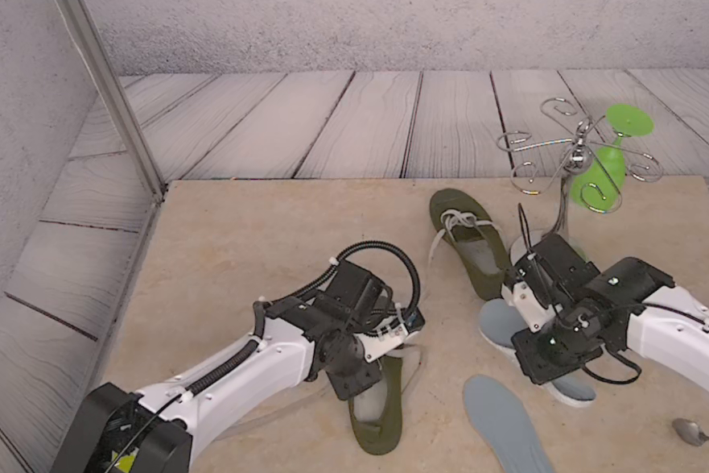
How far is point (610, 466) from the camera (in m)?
0.869
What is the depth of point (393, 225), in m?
1.164
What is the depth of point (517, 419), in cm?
92.2
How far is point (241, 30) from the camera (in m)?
1.021
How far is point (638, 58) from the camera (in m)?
1.066
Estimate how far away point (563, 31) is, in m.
1.028
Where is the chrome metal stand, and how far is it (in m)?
(569, 146), 0.882 m
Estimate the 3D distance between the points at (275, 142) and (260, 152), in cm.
4.5
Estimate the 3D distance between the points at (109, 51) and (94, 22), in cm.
5.6
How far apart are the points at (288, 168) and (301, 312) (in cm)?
66.2
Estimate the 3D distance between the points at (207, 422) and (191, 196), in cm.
82.8
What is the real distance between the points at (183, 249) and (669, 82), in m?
0.954
